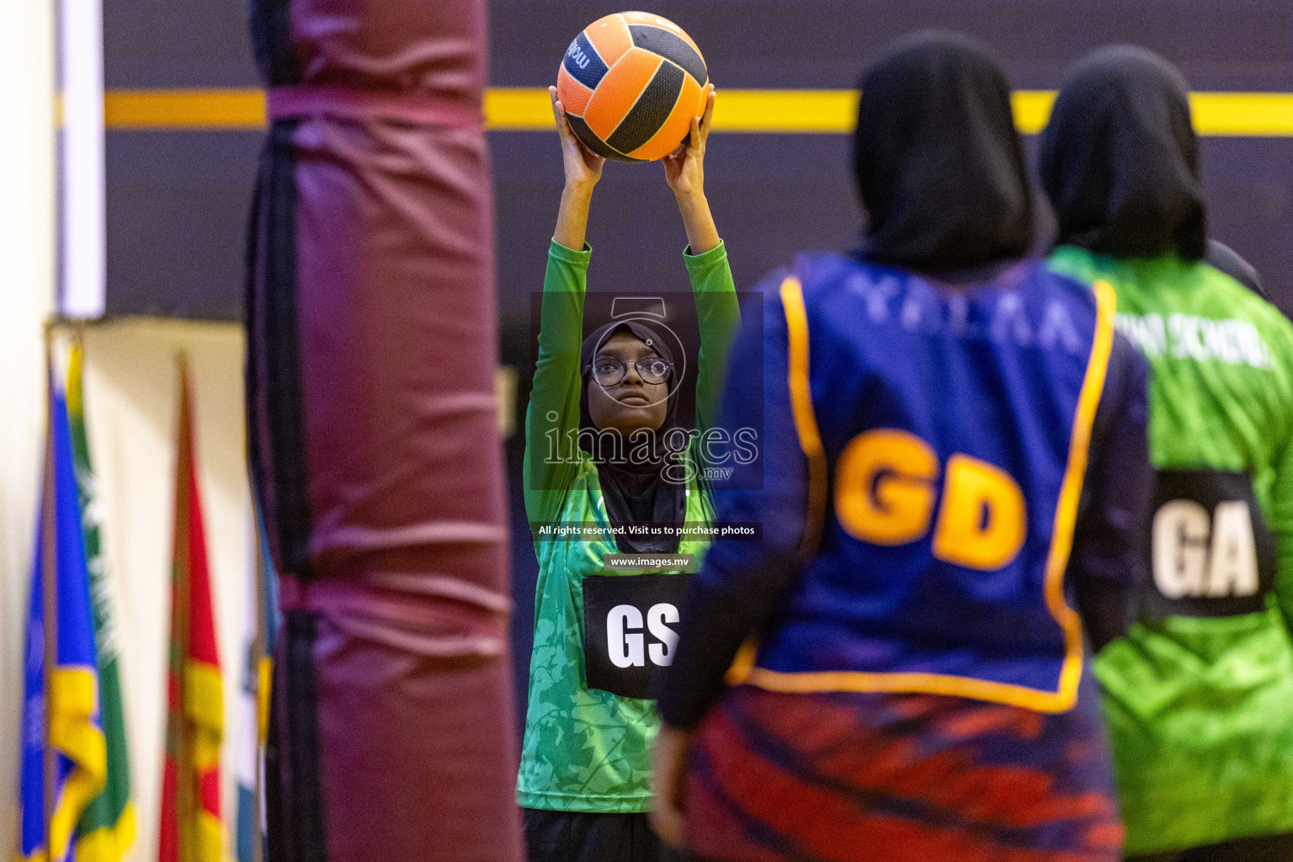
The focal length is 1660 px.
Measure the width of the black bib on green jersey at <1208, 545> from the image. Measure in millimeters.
174 millimeters
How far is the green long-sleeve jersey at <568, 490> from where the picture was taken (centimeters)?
263.9 centimeters
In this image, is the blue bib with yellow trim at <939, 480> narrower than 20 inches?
yes
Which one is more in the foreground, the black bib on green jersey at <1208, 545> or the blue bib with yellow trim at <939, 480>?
the blue bib with yellow trim
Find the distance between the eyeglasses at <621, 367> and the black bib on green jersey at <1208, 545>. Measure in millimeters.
1043 millimeters
